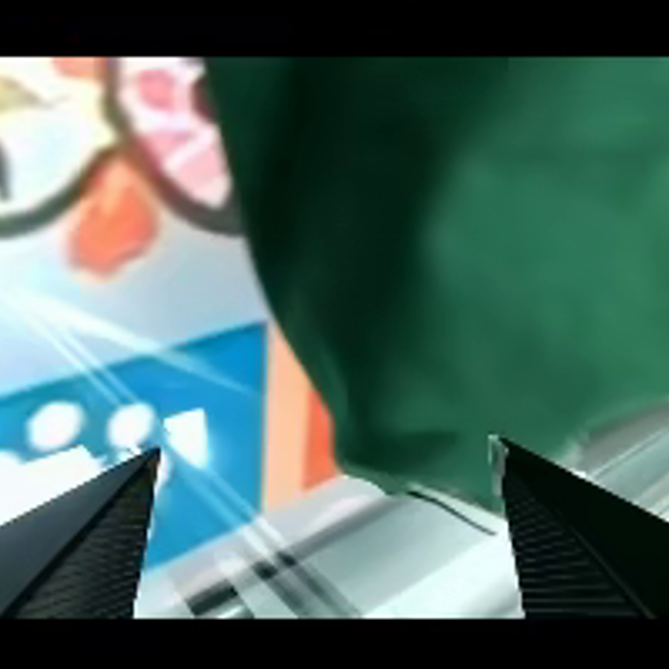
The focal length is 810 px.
Which lies at the greater depth: pixel 162,85 or pixel 255,212?
=> pixel 255,212
Say the depth of pixel 209,362. In m, please.
=> 0.22 meters
Looking at this photo, what's the depth of pixel 346,142, in m?
=> 0.22 meters
Tell me if pixel 292,319 is nearer to the camera than 0.1 meters. Answer yes or no.
=> no
Please report the distance between the lens and pixel 279,366. In m, please.
=> 0.23 meters
does pixel 255,396 exceed 0.4 meters in distance from the camera
Answer yes or no.
=> no
